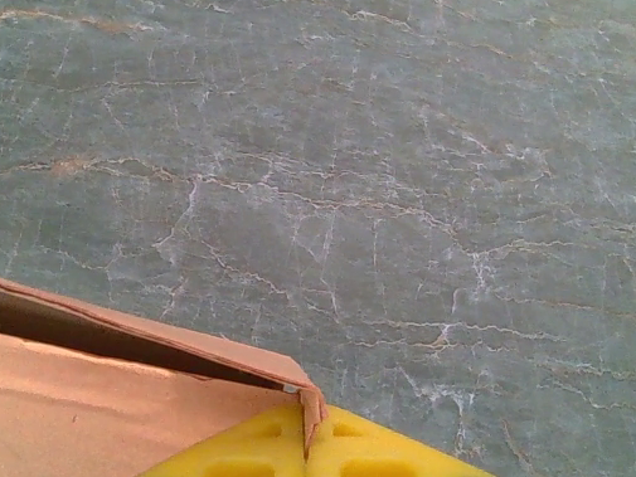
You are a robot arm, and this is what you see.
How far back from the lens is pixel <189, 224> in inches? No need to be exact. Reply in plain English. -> Somewhere near 9in.
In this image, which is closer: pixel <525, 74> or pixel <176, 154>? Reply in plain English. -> Pixel <176, 154> is nearer the lens.
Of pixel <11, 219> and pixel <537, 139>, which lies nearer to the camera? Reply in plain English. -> The closer one is pixel <11, 219>.
